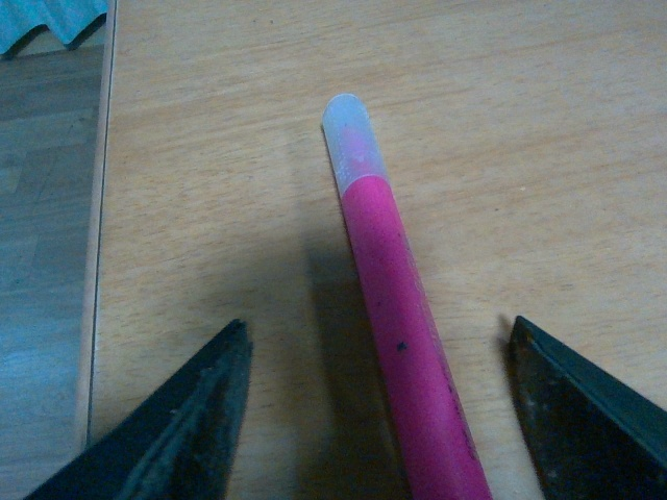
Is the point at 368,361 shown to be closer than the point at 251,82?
Yes

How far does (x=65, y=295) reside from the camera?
686 mm

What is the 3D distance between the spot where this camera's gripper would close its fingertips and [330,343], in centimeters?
1.3

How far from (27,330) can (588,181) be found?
788 mm

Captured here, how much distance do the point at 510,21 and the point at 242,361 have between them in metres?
0.177

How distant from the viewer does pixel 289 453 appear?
96 millimetres

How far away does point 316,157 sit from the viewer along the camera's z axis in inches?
5.52

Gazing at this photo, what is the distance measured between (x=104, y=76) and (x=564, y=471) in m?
0.206

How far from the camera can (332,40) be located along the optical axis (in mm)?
173

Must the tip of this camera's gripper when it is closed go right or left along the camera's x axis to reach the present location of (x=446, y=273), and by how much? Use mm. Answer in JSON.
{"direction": "right", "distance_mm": 21}

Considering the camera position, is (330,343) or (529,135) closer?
(330,343)

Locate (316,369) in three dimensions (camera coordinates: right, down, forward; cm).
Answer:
(-0.4, 2.9, 10.5)

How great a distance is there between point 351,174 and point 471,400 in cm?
6.8

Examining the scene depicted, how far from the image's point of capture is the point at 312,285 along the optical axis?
117 millimetres

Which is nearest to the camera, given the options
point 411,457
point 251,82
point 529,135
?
point 411,457

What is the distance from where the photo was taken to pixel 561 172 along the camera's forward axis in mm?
132

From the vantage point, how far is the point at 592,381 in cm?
7.4

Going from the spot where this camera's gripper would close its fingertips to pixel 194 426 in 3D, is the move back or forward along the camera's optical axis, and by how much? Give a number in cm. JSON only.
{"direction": "back", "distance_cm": 3.1}

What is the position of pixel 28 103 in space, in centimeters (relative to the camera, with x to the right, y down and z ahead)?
(-66.2, -33.1, 89.5)

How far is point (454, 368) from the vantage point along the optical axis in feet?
0.338

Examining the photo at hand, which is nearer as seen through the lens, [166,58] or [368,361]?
[368,361]

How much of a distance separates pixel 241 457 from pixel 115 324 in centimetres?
5.1

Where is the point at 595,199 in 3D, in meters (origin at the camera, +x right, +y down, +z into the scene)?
(0.081, -0.017, 0.127)

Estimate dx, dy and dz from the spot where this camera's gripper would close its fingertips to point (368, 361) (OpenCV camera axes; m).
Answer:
(-0.001, 0.009, 0.003)

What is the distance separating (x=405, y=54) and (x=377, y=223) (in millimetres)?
93

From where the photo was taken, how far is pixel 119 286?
11.9 centimetres

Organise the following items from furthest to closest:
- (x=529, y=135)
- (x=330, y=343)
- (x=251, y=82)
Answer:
(x=251, y=82)
(x=529, y=135)
(x=330, y=343)
